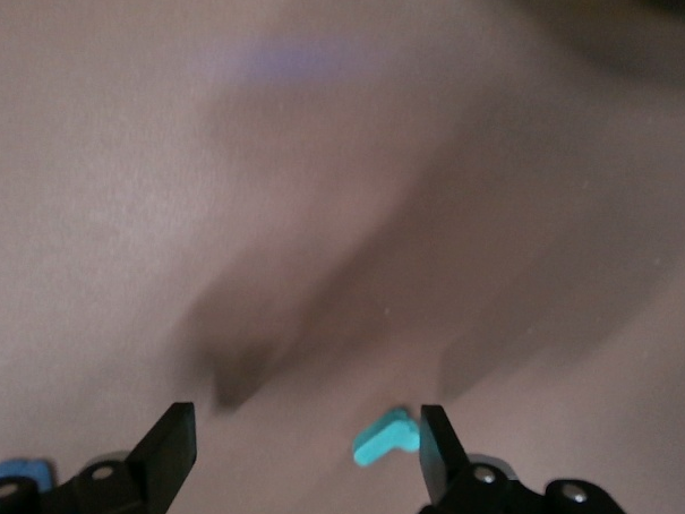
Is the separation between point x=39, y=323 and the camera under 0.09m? No.
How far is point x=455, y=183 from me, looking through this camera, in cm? It's about 15.1cm away.
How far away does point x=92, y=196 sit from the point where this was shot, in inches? 5.7in from the camera.
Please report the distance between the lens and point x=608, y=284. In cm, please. Point x=608, y=284 sits about 16.5cm away.
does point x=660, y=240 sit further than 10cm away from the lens Yes.
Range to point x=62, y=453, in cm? Point x=62, y=453 sits about 16.9cm away.
